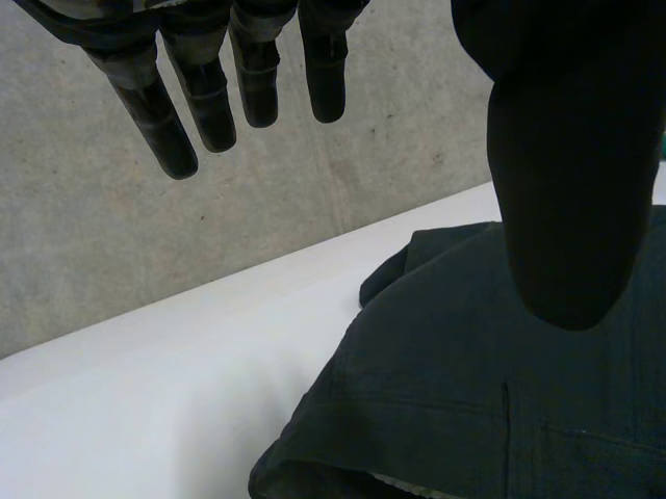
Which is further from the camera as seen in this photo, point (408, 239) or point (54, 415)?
point (408, 239)

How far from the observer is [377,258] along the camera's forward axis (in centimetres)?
53.2

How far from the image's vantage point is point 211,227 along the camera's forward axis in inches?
24.80

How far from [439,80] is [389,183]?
0.198 meters

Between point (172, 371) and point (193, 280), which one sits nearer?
point (172, 371)

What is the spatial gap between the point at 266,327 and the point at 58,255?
35.6 cm

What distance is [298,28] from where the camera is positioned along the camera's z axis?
609 mm

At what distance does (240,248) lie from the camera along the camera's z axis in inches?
25.68

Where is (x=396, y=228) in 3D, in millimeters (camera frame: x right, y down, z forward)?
(99, -39, 645)

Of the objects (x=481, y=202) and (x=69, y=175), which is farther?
(x=481, y=202)

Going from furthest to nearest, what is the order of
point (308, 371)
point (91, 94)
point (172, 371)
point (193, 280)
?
1. point (193, 280)
2. point (91, 94)
3. point (172, 371)
4. point (308, 371)

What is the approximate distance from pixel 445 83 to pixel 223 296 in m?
0.521

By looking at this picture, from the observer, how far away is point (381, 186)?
71.3cm

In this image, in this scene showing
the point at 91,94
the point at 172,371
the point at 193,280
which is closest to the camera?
the point at 172,371

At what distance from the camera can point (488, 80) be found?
0.742 m

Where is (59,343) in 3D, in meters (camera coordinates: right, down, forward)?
(-0.377, 0.125, 0.557)

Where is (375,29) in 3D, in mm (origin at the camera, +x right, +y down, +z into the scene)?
(66, -358, 650)

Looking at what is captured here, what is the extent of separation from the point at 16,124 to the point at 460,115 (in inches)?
26.65

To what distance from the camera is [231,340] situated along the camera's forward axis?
418 millimetres

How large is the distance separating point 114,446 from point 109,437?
0.057ft

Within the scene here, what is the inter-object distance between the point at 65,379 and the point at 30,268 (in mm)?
214

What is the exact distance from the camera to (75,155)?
21.58 inches

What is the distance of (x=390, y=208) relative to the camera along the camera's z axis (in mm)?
728
